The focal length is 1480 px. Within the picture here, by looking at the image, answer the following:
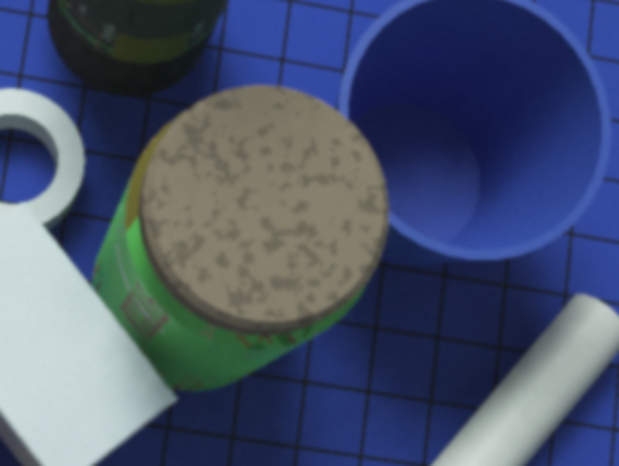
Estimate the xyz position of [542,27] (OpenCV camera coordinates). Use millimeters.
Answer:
(75, -66, 484)

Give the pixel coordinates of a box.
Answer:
(36,351)

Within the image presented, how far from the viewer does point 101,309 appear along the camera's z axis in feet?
1.385

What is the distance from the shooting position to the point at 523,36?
0.493 metres

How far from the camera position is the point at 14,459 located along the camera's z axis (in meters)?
0.499

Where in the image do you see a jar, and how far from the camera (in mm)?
(243, 233), 377 mm

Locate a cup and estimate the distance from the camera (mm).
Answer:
(477, 124), 542 mm

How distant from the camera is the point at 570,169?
491 mm

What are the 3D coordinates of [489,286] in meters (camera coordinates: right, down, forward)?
(0.066, 0.020, 0.548)

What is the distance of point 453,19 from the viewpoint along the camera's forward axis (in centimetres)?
49.2

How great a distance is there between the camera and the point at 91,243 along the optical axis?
519mm

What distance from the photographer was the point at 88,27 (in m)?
0.477

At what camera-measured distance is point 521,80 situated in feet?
1.672
